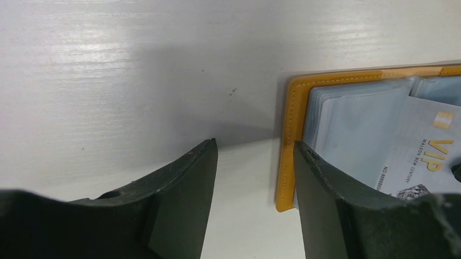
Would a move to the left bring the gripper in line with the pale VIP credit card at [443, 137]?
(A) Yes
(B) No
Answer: B
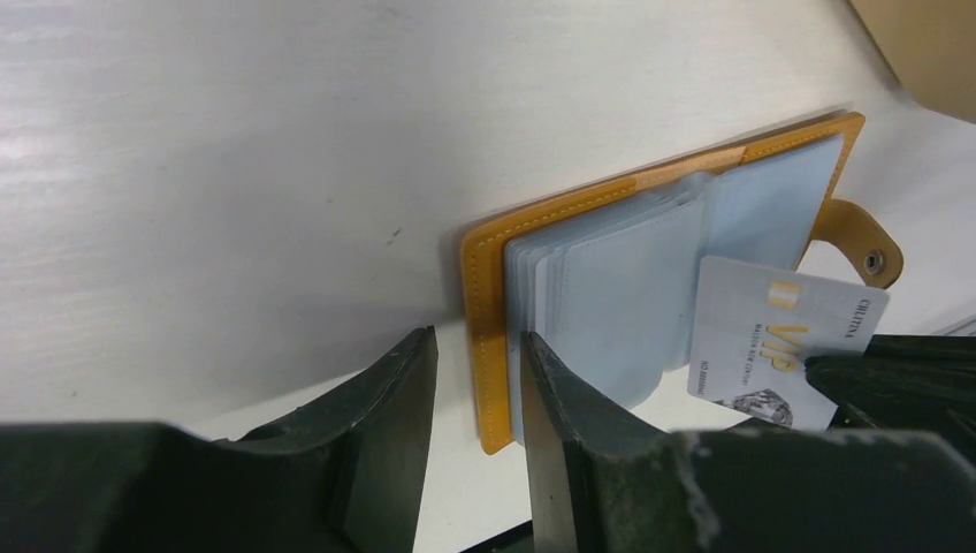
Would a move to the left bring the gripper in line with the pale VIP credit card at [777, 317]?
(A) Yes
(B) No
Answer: B
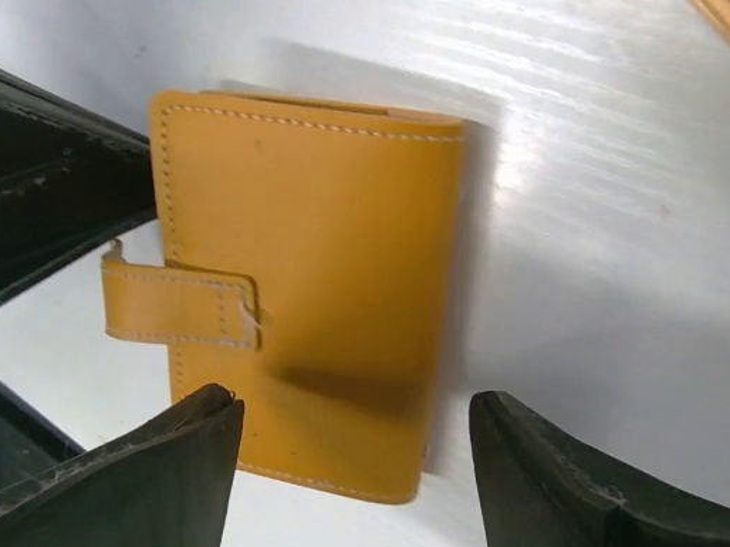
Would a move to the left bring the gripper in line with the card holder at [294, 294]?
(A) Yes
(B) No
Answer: A
